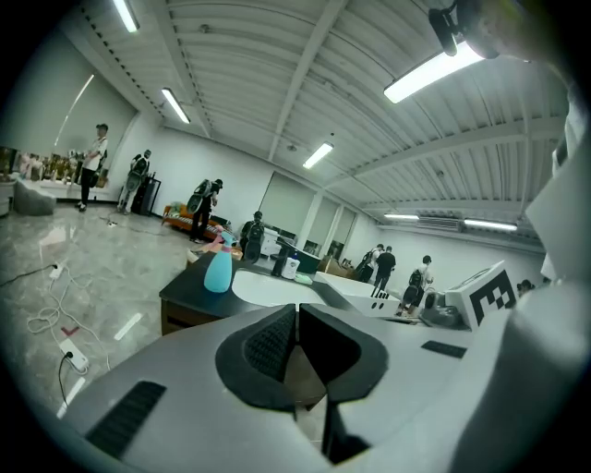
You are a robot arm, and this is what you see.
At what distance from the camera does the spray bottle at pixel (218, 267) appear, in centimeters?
Estimated at 38.9 centimeters.
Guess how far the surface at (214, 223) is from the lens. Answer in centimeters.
The camera is 341.0 centimeters from the surface at (214, 223).
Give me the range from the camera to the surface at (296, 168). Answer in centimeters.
393.3 centimeters or so.
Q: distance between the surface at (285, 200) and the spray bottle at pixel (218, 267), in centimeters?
About 411.1 centimeters.
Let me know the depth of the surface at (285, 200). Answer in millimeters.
Depth: 4305 millimeters.
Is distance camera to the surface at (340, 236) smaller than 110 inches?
no
